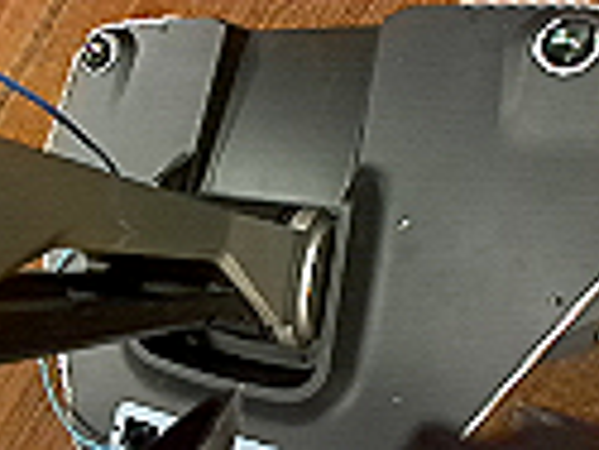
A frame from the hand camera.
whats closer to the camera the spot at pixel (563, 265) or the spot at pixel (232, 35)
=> The spot at pixel (563, 265).
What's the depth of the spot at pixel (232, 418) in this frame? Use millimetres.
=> ~114 millimetres.
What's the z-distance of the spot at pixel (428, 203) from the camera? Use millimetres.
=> ~395 millimetres.
